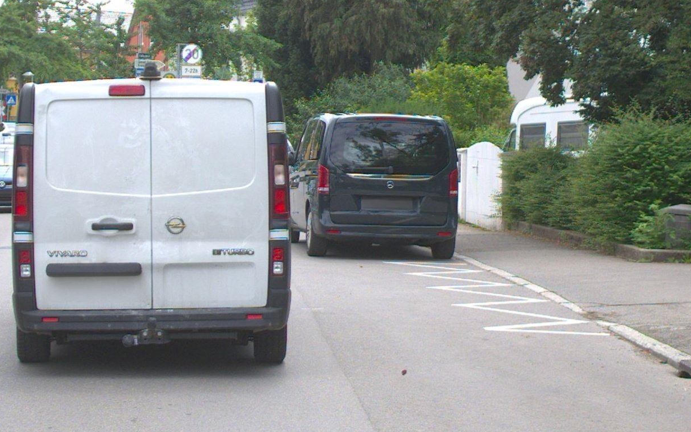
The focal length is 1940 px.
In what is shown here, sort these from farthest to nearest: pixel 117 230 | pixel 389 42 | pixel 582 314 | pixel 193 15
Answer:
pixel 389 42 → pixel 193 15 → pixel 582 314 → pixel 117 230

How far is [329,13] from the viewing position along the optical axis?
195 feet

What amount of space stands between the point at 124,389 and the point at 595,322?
21.9 feet

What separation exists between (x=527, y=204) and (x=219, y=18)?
91.5 feet

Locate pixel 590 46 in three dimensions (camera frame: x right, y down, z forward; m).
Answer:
(3.65, -2.51, 28.95)

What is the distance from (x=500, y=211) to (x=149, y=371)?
71.2 ft

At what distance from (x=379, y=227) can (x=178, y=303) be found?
39.8 feet

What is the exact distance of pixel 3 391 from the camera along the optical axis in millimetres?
11712

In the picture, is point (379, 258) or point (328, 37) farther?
point (328, 37)

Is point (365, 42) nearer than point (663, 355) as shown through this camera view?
No

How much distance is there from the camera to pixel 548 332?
1620cm

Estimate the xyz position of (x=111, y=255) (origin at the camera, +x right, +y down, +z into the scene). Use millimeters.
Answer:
(-1472, 250, 12143)

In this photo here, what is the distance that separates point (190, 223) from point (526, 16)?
1872 centimetres

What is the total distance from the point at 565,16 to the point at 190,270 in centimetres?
1750

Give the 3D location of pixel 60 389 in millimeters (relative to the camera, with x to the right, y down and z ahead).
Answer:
(-1740, 1057, 11818)

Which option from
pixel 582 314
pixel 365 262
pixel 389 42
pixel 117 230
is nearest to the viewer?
pixel 117 230

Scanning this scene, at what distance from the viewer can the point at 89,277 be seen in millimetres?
12045

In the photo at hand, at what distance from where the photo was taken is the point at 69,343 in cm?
1270

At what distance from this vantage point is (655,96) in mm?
27740

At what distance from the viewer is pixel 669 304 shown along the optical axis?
1852cm

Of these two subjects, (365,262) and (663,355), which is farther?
(365,262)

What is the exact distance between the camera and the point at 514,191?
32.2 m

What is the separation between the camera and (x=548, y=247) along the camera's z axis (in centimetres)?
2683
